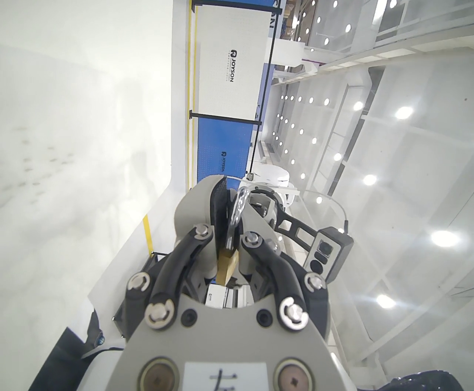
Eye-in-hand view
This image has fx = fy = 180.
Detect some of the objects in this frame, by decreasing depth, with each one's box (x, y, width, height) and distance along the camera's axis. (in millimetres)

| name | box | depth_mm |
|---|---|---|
| blue display board | [197, 118, 56, 70] | 3033 |
| white display board | [195, 6, 76, 114] | 2253 |
| blue display board | [225, 0, 52, 6] | 2003 |

